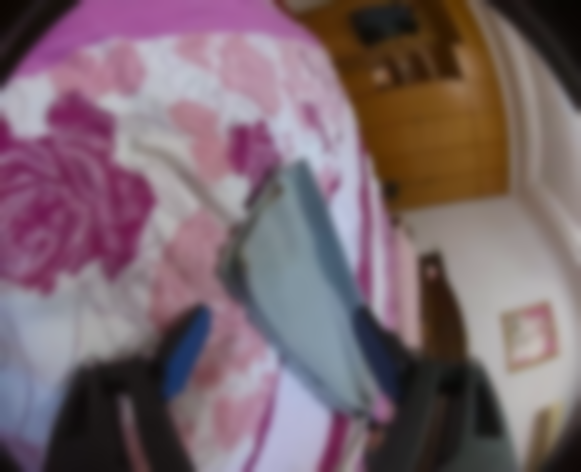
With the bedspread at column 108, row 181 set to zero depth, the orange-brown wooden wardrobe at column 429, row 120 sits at 172.2cm.
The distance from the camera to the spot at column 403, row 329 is 113.2cm.
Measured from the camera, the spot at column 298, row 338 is 18.5cm away.
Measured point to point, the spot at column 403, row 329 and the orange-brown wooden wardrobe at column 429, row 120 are 224.3cm apart.
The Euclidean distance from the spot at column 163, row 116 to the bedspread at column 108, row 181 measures 5.2cm.
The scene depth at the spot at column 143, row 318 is 8.5cm.
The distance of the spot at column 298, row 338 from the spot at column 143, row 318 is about 13.6cm.
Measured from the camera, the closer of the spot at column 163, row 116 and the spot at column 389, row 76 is the spot at column 163, row 116.
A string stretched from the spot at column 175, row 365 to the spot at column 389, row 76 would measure 285.6cm.
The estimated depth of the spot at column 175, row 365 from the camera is 6.8cm.
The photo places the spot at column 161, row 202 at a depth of 9.9cm.
